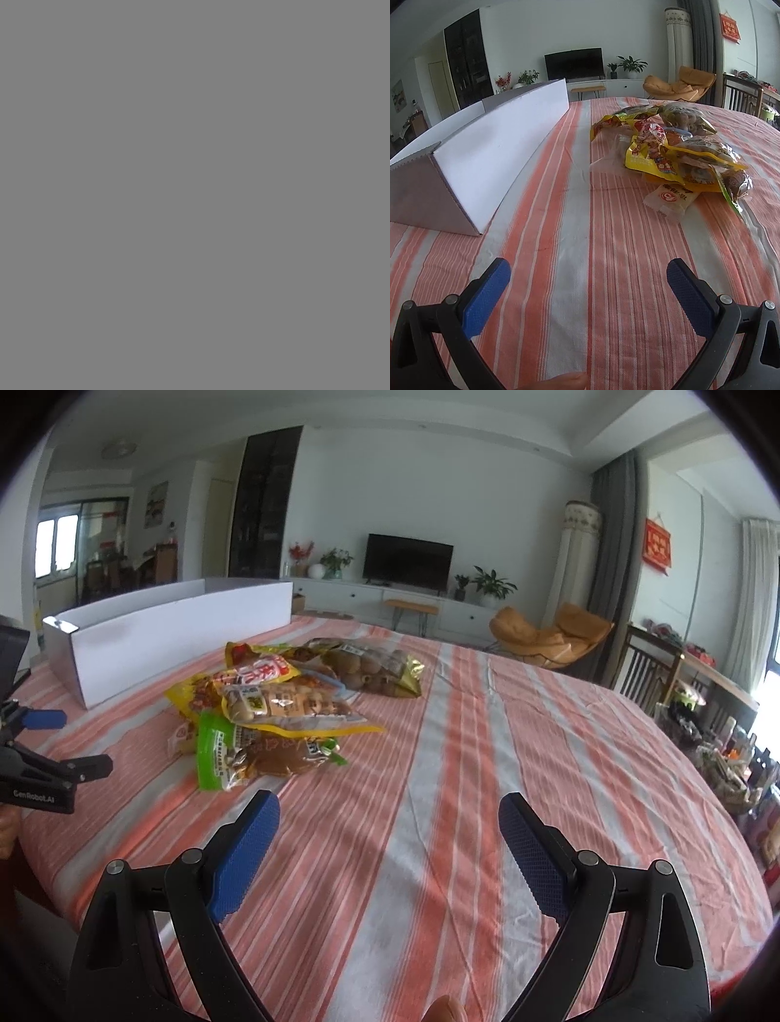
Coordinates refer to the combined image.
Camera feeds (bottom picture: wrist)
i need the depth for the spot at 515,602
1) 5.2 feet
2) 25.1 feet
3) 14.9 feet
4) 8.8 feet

4

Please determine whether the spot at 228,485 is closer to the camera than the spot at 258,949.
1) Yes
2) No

2

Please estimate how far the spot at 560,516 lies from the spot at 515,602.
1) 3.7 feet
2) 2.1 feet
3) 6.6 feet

1

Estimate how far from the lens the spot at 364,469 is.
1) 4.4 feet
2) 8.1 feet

2

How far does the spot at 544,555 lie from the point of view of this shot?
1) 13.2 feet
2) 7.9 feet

2

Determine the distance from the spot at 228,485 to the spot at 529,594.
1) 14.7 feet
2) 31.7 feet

1

